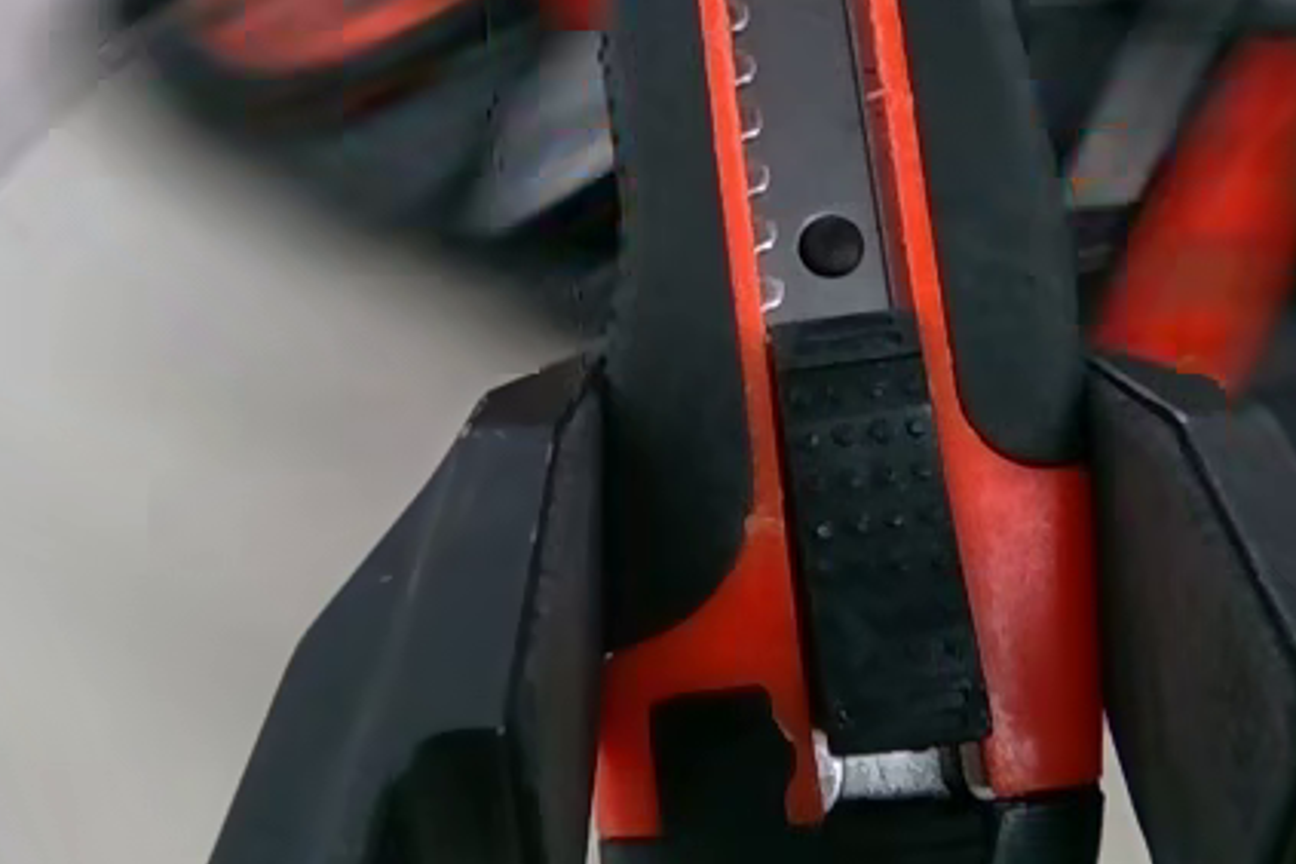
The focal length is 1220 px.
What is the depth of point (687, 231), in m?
0.10
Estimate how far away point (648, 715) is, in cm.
8.8
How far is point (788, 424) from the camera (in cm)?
9.1
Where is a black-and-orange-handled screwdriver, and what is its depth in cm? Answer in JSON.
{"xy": [853, 715], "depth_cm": 8.4}
